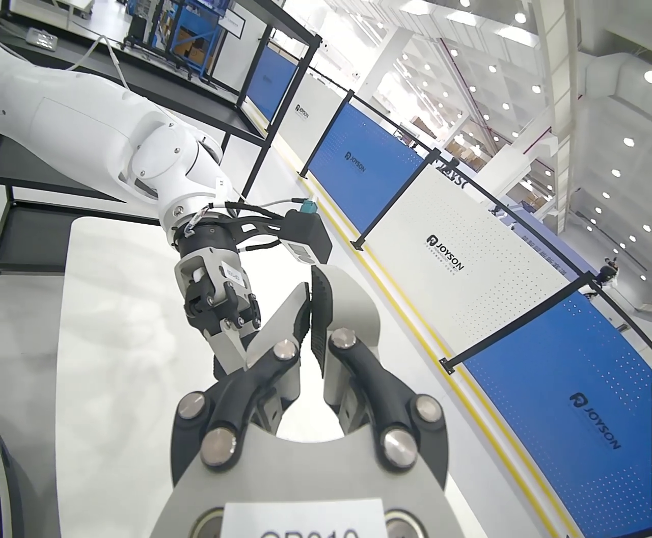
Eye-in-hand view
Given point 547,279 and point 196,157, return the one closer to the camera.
Point 196,157
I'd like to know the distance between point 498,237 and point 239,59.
~2.33 m
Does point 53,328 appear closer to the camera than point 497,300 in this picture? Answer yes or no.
Yes
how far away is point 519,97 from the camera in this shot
~3.18 m
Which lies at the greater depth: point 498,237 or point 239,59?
Point 239,59
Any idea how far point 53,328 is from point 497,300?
~1.92 m
